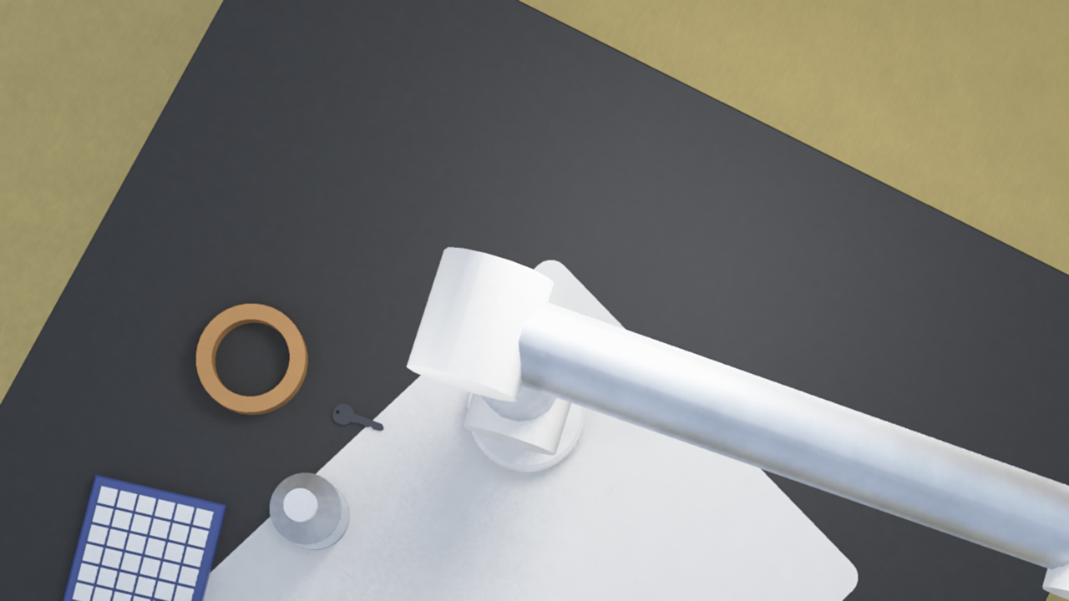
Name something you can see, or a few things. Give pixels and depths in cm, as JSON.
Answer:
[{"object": "key", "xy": [350, 417], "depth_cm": 239.0}, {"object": "bottle", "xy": [309, 511], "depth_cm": 222.5}]

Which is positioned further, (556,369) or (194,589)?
(194,589)

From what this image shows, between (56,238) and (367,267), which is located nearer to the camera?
(367,267)

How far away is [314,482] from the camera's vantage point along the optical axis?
226.4cm

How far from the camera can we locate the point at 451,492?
2.382m

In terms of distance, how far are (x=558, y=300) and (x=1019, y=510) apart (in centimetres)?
65.6

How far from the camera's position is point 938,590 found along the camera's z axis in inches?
93.07

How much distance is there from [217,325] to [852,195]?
636 mm

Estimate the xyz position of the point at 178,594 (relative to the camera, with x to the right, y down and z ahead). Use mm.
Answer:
(-341, 282, 2352)

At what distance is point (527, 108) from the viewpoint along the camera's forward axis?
2.440 meters

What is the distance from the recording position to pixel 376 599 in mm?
2366

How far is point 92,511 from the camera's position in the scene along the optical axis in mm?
2367

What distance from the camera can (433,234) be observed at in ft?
7.942

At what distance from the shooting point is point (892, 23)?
3.086 m

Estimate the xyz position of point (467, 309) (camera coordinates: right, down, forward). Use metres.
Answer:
(-0.050, 0.006, 1.813)

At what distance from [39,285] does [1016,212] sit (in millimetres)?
1217

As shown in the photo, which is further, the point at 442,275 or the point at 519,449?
the point at 519,449

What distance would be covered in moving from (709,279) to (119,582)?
643 mm
